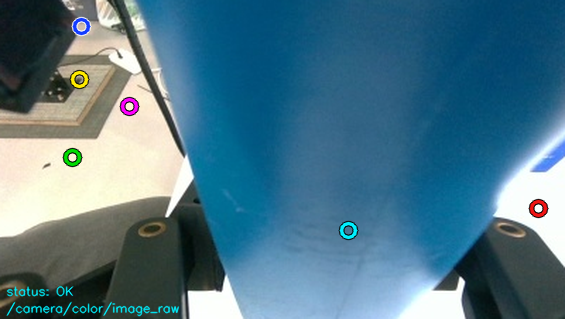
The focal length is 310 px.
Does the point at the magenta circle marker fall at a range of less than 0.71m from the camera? no
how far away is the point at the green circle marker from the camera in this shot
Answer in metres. Its depth is about 1.19m.
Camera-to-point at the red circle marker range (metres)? 0.29m, roughly.
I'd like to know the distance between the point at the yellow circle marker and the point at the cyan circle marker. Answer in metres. ~1.79m
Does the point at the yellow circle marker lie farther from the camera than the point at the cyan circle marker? yes
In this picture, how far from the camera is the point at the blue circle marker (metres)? 1.83m.
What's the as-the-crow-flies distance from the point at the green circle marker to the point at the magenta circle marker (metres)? It's about 0.33m.
